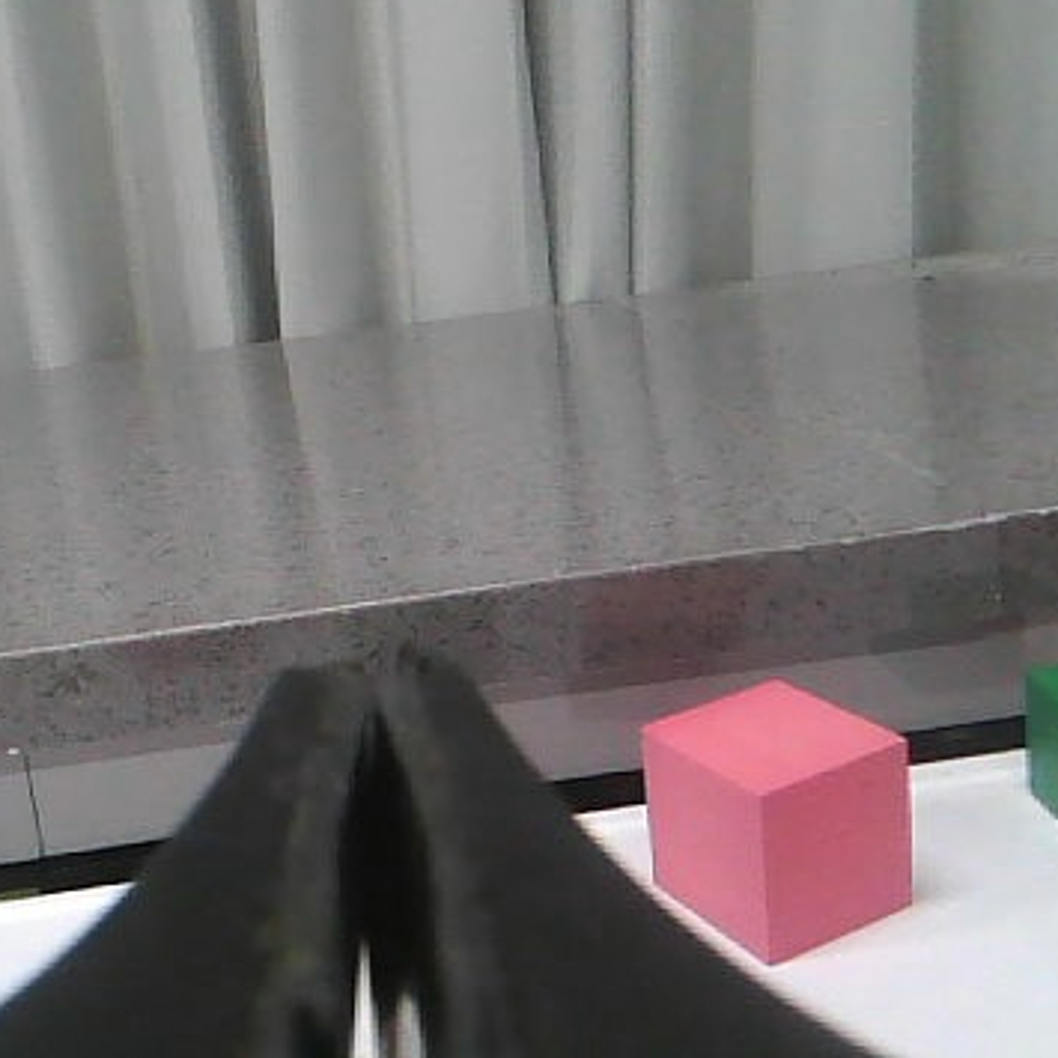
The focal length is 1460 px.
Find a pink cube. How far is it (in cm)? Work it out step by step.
Pixel: (776, 791)
Edges: (767, 684), (793, 954)
Span in pixels = √((793 − 767)² + (954 − 684)²) = 271 px
True span ≈ 9.2 cm
Distance = focal length × true span / span in pixels = 1460 × 9.2 / 271 = 49.6 cm
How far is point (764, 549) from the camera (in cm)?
55.2
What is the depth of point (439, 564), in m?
0.58
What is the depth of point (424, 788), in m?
0.10
